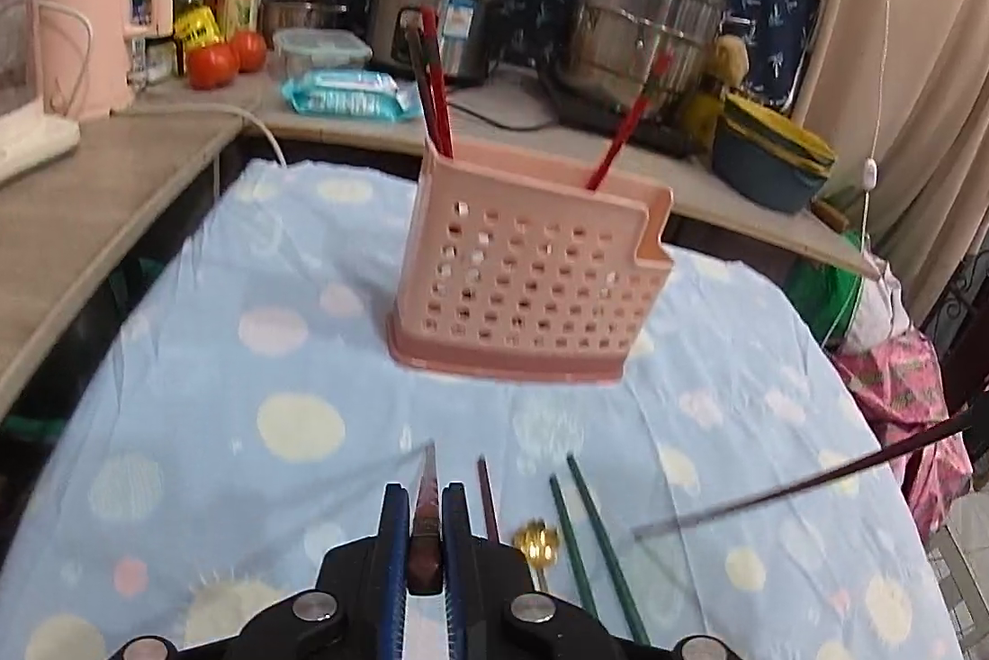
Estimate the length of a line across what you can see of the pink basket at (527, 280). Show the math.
Actual span ≈ 16.2 cm
Edge pixels: (510, 381), (558, 156)
Span in pixels = sqrt((558 - 510)^2 + (381 - 156)^2) = 230 px
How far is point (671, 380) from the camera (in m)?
0.431
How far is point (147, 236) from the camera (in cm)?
45.0
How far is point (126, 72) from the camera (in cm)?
55.4
